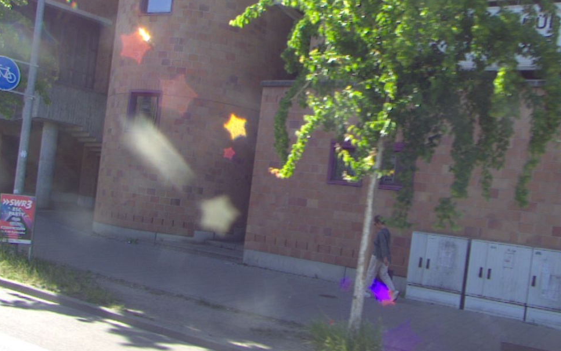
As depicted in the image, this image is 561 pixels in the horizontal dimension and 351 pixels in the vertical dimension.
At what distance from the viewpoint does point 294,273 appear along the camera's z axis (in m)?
13.7

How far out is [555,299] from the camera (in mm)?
10420

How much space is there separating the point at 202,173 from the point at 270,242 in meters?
3.49

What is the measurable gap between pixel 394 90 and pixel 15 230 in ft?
26.9

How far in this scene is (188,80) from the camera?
1661 centimetres

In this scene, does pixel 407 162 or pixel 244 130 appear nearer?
pixel 407 162

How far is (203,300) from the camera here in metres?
9.23

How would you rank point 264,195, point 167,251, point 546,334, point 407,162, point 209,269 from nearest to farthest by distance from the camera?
1. point 407,162
2. point 546,334
3. point 209,269
4. point 264,195
5. point 167,251

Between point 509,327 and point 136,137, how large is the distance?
11350 mm

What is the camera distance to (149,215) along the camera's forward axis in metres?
16.4

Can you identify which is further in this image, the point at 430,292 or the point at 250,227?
the point at 250,227

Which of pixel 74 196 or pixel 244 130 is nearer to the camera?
pixel 244 130

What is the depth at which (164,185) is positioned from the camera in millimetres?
16447

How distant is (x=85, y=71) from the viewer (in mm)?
26534

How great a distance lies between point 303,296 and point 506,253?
3998 millimetres

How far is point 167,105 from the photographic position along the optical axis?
16.6 m

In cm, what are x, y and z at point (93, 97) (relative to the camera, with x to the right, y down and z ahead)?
(-760, -303, 2366)

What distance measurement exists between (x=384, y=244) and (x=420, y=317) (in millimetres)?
1767

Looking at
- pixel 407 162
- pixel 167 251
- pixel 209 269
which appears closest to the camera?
pixel 407 162

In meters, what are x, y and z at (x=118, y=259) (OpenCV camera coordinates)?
(-3.71, 1.85, 12.99)

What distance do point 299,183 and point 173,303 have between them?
5.52m

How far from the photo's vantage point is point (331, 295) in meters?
11.4

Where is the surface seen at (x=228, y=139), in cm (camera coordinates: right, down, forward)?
(-151, -99, 1680)
